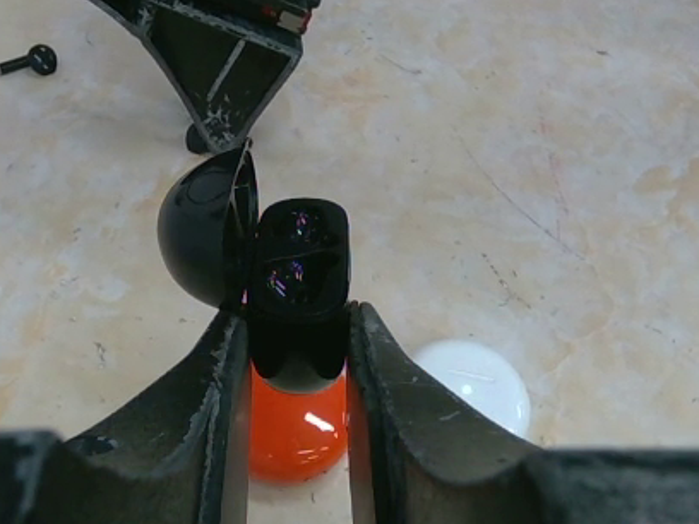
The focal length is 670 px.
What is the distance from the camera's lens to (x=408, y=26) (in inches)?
16.13

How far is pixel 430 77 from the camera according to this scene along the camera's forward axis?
380 mm

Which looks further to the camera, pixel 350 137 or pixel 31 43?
pixel 31 43

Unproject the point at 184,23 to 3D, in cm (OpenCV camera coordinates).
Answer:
(-6.6, -9.6, 26.0)

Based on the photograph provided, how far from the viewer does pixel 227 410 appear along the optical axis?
98mm

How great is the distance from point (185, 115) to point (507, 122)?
17.1cm

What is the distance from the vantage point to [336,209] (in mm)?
153

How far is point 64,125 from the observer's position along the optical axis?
33.0 centimetres

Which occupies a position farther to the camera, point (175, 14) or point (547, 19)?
point (547, 19)

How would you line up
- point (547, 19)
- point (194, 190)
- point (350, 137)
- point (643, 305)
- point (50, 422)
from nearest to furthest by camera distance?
point (194, 190) < point (50, 422) < point (643, 305) < point (350, 137) < point (547, 19)

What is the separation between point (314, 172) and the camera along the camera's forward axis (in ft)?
1.072

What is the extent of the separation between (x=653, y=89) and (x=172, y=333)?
30.4 centimetres

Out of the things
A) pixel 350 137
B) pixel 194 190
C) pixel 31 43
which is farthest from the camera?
pixel 31 43

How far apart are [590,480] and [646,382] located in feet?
0.865

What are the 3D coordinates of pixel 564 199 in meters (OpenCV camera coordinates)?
(0.104, -0.031, 0.332)

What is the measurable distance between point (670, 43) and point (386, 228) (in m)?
0.245

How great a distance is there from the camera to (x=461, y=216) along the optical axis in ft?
1.045

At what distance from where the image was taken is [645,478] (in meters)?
0.036

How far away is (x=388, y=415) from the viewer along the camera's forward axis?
0.085 meters

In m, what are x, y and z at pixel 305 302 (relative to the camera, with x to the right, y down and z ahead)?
(-0.009, 0.008, 0.129)

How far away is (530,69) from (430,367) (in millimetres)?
223

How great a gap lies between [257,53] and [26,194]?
128mm

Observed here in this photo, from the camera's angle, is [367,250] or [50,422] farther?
[367,250]
